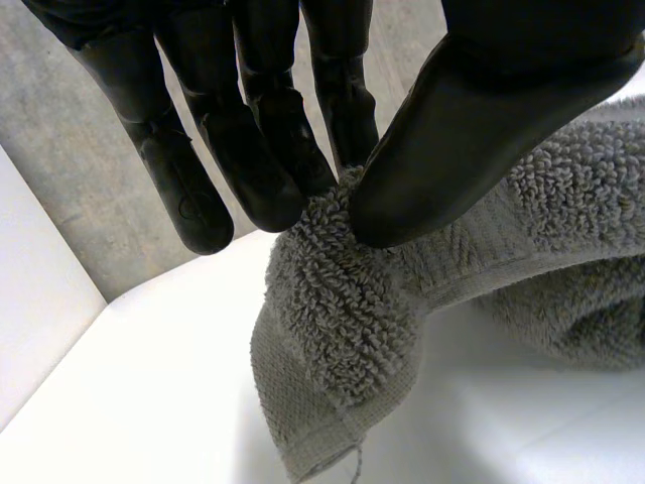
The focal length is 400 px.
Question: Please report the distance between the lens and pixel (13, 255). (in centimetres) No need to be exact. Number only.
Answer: 48

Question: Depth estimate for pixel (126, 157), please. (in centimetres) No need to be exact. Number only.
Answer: 59

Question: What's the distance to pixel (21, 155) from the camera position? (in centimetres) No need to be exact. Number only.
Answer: 56

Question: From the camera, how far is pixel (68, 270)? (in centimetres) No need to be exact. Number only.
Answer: 57

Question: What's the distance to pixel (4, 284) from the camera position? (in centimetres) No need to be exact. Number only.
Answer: 44

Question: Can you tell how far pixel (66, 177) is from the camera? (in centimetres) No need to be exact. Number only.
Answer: 58

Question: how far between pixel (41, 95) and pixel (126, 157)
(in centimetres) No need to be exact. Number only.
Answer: 13

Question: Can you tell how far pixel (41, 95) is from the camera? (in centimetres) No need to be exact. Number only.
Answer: 55

